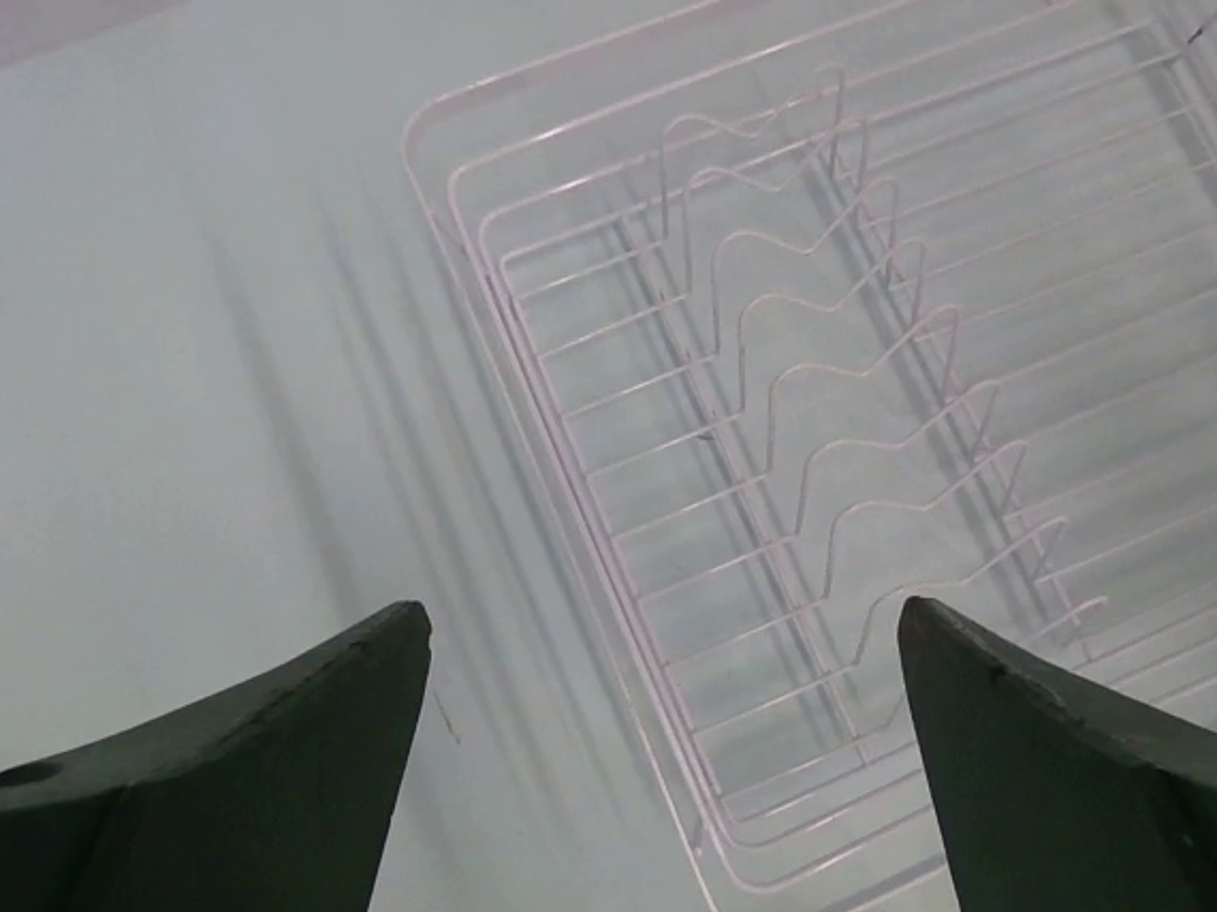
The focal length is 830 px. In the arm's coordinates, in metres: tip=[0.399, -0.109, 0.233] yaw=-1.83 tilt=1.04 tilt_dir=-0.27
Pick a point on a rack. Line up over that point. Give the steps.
Rack: pixel (870, 304)
Where the gripper would land: (655, 644)
Error right in the image ≈ 0.099 m
Error up in the image ≈ 0.153 m
Image right, in the arm's axes = (cos(yaw), sin(yaw)) = (cos(-1.83), sin(-1.83)) = (-0.256, -0.967)
Image up, in the arm's axes = (-sin(yaw), cos(yaw)) = (0.967, -0.256)
Move = error right × image right + error up × image up = 0.099 × (-0.256, -0.967) + 0.153 × (0.967, -0.256) = (0.123, -0.135) m
Goal = tip + move = (0.399, -0.109) + (0.123, -0.135) = (0.522, -0.244) m
Length of the move = √(0.123² + (-0.135)²) = 0.183 m
Lined up already (within 0.02 m)? 0.183 ≥ 0.02, so no
